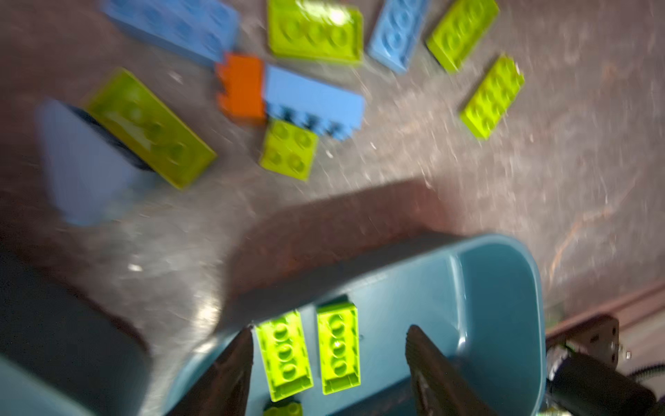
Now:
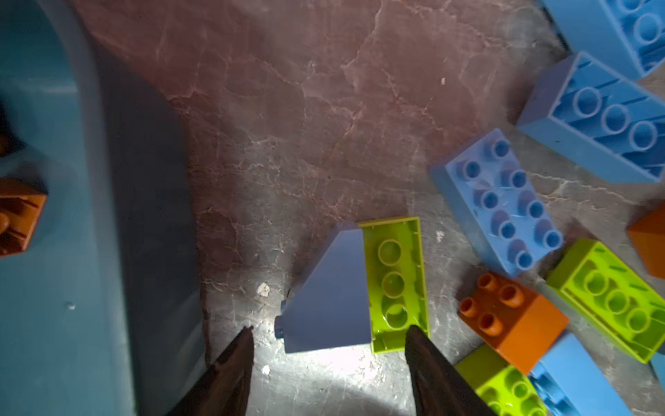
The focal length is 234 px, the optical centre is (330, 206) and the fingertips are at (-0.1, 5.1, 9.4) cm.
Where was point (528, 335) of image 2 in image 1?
[243, 87]
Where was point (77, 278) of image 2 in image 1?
out of view
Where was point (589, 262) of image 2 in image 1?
[281, 18]
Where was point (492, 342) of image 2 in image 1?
[231, 111]
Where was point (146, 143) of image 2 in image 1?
out of view
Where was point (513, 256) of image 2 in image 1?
[204, 44]
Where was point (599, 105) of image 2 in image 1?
out of view
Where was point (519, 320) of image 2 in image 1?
[231, 81]
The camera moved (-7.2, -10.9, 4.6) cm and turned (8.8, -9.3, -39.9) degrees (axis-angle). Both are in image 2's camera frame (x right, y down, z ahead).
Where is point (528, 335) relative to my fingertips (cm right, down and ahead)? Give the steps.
In image 1: (243, 87)
Lens distortion: small
Corrected for the turn = (243, 87) rotated by (-8.8, 9.3, 39.9) degrees = (361, 116)
Shift in y = 116 - 335 = -219 px
Pixels from centre = 116 - 206 = -90 px
Depth = (focal length * move down - pixels from centre * move ahead) / shift = (234 * (-10.9) - (-90) * 4.6) / (-219) = (-2550.6 - (-414)) / (-219) = -2136.6 / (-219) = 9.8 cm
Right of the camera: about 8.3 cm
Down from the camera: about 5.0 cm
From the fingertips = (right, down, depth) - fingertips = (8.3, 5.0, 9.8) - (-0.1, 5.1, 9.4) = (8.4, -0.1, 0.4) cm
Would closing now pinch that exact spot? no
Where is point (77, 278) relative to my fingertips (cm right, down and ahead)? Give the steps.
In image 1: out of view, so can't triangulate
Estimated depth: about 12.4 cm
Right of the camera: about -13.4 cm
Down from the camera: about 3.6 cm
From the fingertips = (right, down, depth) - fingertips = (-13.4, 3.6, 12.4) - (-0.1, 5.1, 9.4) = (-13.3, -1.5, 3.0) cm
Would closing now pinch that exact spot? no
